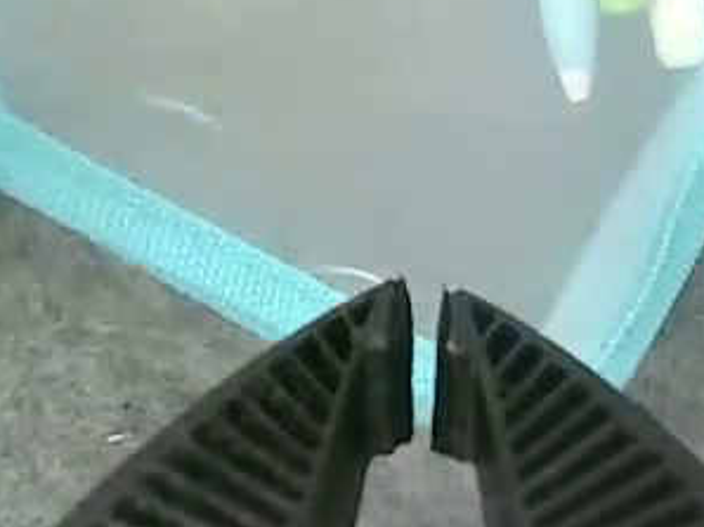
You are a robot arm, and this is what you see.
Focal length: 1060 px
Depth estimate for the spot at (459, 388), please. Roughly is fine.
Approx. 12cm.
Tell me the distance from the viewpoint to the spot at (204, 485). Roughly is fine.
Approx. 10cm.
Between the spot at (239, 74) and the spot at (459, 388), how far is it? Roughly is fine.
Approx. 11cm.
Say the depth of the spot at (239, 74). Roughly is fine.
Approx. 21cm.
